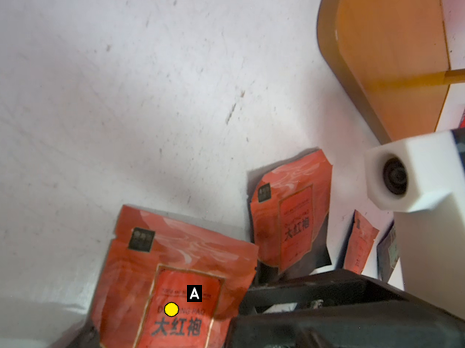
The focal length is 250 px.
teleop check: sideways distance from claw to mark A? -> 1.1 cm left
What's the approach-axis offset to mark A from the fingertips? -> 1.5 cm
